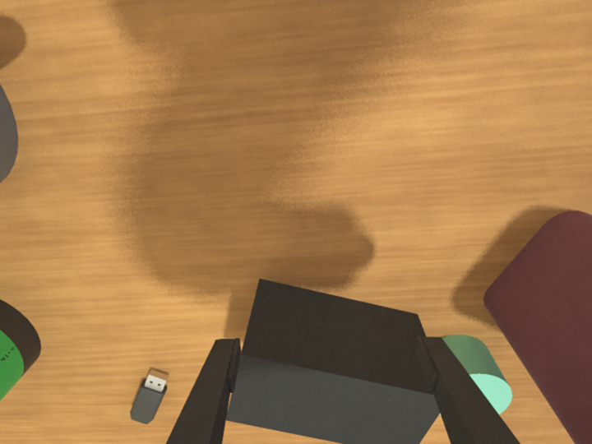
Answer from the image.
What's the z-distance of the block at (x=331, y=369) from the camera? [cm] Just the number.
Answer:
14.7
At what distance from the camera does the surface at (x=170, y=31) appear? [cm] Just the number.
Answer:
13.8
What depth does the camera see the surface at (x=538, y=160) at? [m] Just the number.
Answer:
0.153
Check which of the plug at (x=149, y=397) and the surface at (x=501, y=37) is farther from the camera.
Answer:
plug at (x=149, y=397)
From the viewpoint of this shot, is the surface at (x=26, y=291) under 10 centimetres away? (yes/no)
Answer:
No.
